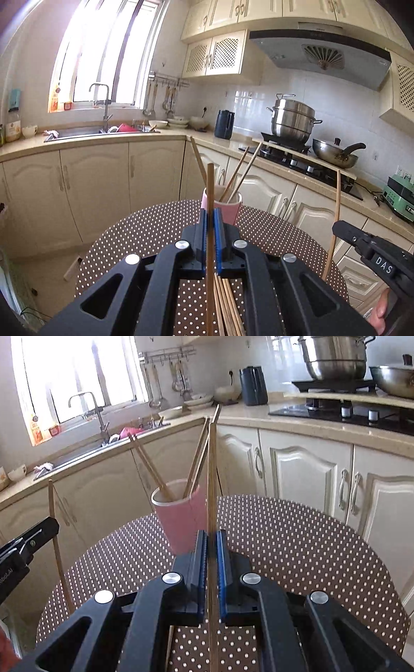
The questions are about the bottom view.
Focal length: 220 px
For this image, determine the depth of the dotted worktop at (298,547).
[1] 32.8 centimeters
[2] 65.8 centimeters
[1] 32.8 centimeters
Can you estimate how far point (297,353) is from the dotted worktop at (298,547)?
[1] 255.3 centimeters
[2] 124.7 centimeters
[2] 124.7 centimeters
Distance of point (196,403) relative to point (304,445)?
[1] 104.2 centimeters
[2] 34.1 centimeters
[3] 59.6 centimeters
[1] 104.2 centimeters
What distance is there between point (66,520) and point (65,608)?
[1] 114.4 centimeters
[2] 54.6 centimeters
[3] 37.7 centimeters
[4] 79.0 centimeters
[4] 79.0 centimeters
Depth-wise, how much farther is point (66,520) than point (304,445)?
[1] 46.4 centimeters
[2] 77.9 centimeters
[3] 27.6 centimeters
[3] 27.6 centimeters
